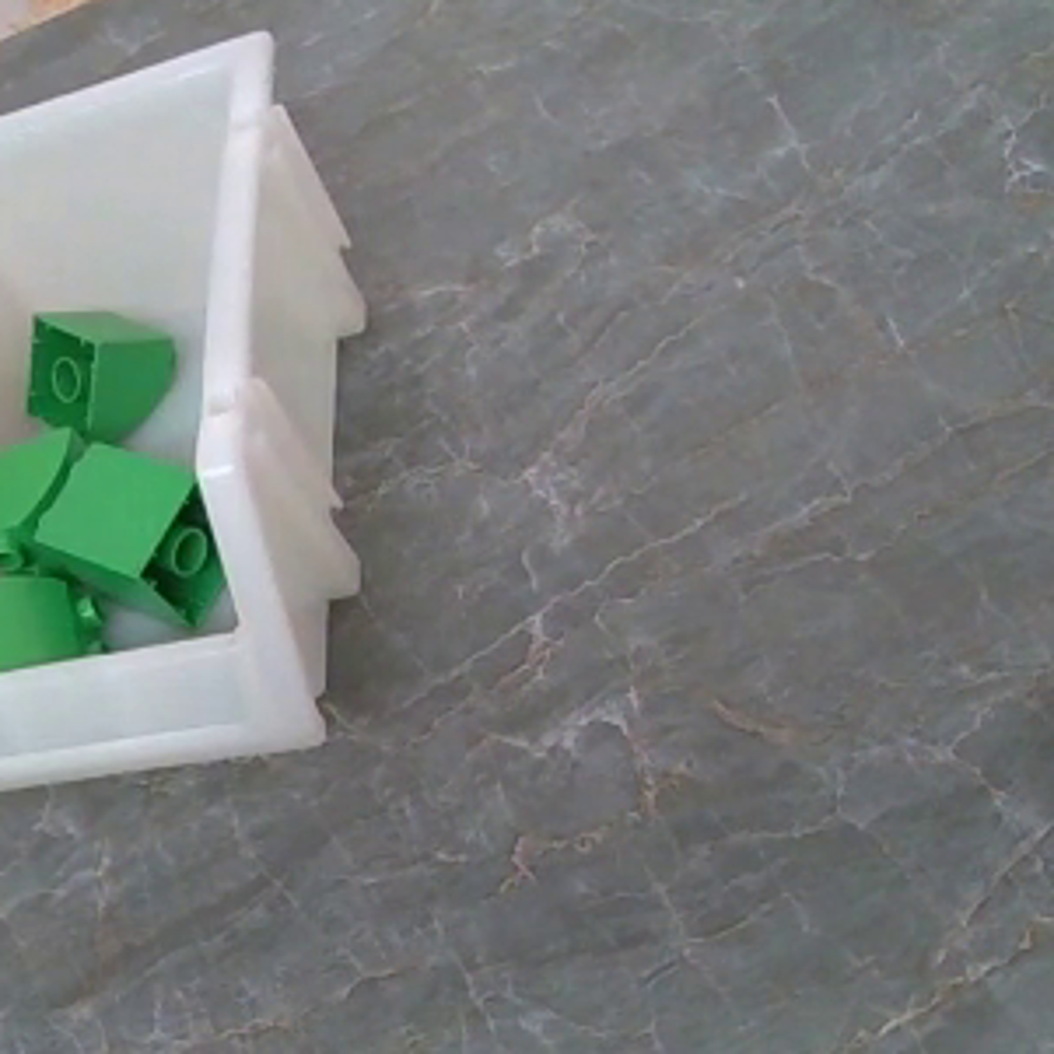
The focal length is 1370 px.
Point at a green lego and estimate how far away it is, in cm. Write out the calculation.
Pixel: (103, 372)
Edges: (33, 371), (169, 381)
Apparent size = √((169 − 33)² + (381 − 371)²) = 136 px
Actual size ≈ 4.0 cm
Distance = focal length × actual size ÷ apparent size = 1370 × 4.0 ÷ 136 = 40.3 cm
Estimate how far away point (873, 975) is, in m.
0.27
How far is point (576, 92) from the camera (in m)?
0.41
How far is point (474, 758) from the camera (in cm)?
32.1
